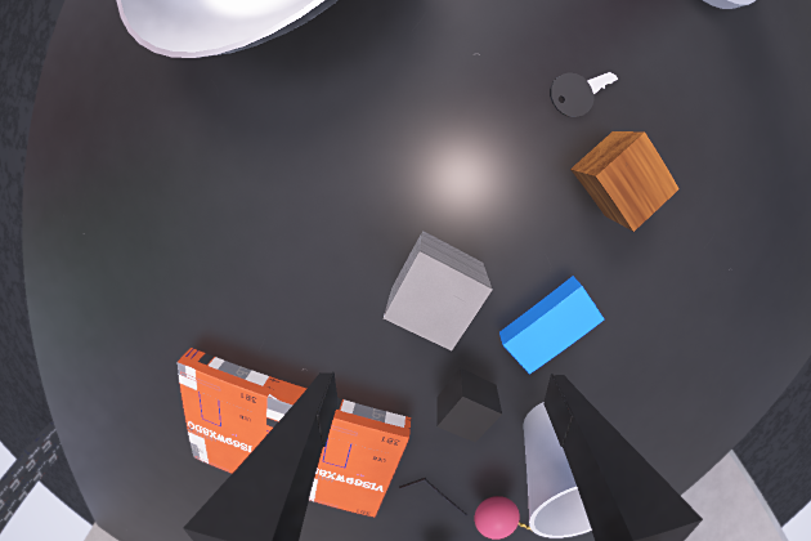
Say the move that gets the fingers lined up with pixel (x=633, y=39). (in centimetres) Just the number. Positive means right and up.
Answer:
11.6, 17.2
In which direction and by how much should the end effector translate sideways to align with the cube seen at (x=438, y=291)? (in centimetres) Just the number. Use signs: + is right.
Answer:
-0.1
Please estimate the fingertips' distance from the block seen at (x=551, y=325). (in centimetres) Just the number.
Answer:
9.9
What's the approach-axis offset to the ball seen at (x=497, y=517) from the fingertips? (in centimetres) Just the number.
Answer:
6.0
